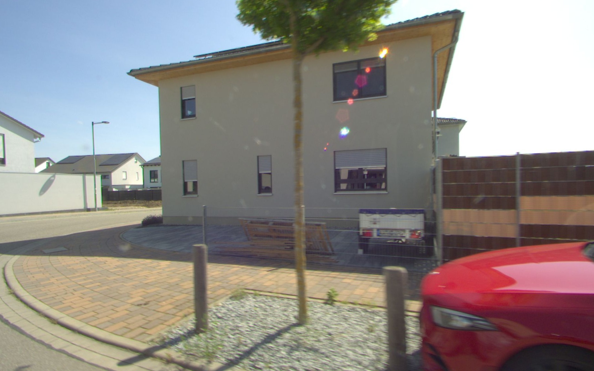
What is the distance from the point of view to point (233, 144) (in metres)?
12.3

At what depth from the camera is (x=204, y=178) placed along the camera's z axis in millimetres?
12755

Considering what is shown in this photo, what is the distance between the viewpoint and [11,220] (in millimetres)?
17281

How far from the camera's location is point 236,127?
12301 millimetres

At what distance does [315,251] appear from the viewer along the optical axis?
6546mm

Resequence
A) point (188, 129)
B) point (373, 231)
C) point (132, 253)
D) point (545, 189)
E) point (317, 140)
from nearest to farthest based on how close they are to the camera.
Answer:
point (545, 189) → point (373, 231) → point (132, 253) → point (317, 140) → point (188, 129)

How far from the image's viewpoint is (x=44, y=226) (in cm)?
1505

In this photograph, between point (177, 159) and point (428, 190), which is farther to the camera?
point (177, 159)

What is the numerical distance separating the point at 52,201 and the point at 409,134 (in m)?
23.5

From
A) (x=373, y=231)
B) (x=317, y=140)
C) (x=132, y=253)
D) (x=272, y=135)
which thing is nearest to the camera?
(x=373, y=231)

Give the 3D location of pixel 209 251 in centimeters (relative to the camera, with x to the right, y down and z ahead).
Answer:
(-206, 149, 791)

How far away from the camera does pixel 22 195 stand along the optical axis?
2094 centimetres

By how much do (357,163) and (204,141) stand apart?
19.2ft

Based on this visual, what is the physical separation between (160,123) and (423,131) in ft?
32.0

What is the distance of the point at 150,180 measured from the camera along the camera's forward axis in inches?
2312

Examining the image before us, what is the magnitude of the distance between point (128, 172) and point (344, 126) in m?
62.2

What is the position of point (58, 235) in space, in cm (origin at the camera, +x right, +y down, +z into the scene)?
(-891, 179, 1252)

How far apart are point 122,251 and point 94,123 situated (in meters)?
21.1

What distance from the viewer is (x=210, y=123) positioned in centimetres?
1267

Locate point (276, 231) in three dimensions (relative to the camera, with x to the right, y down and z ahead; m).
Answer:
(-0.43, 0.93, 7.13)

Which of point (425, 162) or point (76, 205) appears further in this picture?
point (76, 205)

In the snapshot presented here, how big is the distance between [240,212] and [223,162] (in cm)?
187

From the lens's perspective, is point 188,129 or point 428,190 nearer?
point 428,190
